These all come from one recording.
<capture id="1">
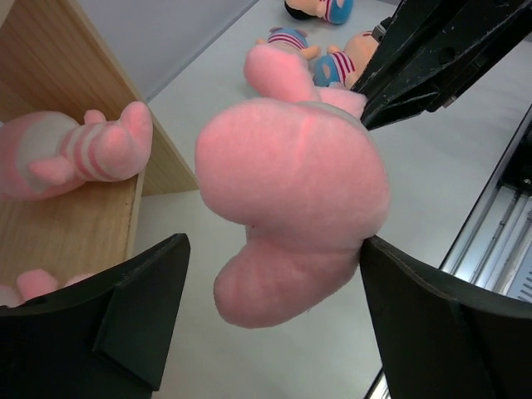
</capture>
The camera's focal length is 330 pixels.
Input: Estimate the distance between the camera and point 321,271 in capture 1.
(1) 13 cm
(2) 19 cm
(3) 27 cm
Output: (1)
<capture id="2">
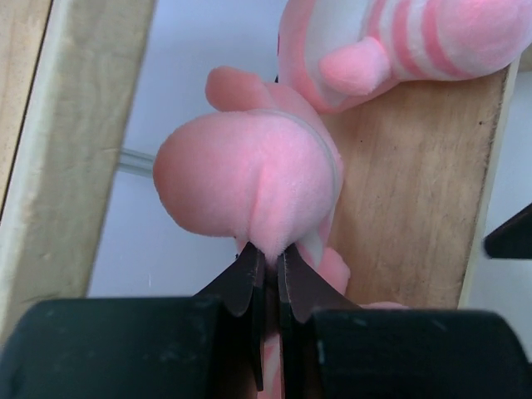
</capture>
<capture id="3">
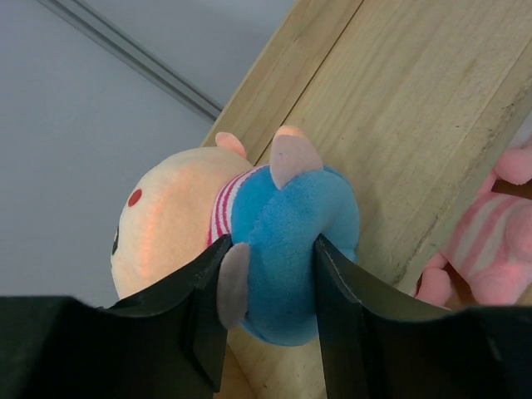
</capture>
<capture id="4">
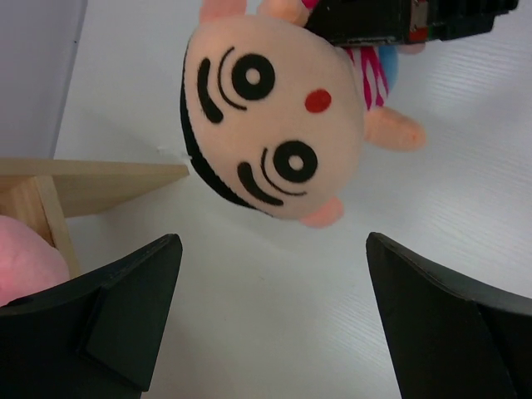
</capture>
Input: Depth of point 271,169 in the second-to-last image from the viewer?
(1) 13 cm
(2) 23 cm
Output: (1)
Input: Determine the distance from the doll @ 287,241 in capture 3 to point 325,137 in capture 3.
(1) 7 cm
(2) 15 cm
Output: (2)
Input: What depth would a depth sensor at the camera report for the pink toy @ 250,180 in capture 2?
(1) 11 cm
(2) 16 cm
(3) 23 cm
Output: (1)
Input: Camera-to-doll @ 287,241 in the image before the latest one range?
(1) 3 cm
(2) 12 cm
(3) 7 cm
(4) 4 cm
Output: (2)
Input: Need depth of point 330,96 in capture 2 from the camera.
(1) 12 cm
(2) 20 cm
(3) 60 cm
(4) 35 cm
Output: (2)
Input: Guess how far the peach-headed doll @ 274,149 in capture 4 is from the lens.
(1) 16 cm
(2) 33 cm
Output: (1)
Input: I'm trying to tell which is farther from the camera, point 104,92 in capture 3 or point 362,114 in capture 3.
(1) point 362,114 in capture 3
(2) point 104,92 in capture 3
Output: (2)
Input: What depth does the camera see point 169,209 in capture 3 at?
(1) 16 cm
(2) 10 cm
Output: (1)
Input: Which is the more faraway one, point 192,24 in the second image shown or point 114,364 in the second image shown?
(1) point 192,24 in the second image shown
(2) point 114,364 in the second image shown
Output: (1)
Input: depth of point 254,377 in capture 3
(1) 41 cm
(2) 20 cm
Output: (2)
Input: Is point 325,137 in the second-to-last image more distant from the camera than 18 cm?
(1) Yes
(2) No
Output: (1)
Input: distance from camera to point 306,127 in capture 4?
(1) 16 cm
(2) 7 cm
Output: (1)
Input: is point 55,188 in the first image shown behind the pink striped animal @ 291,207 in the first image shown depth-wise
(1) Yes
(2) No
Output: (1)
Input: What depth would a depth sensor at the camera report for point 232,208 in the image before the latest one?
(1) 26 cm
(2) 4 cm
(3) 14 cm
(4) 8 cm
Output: (3)
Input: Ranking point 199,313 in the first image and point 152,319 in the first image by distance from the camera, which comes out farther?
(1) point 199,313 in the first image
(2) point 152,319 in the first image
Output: (1)
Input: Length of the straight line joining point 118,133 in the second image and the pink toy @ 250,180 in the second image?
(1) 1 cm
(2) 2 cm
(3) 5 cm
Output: (3)
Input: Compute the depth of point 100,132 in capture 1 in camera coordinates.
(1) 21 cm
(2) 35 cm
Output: (2)
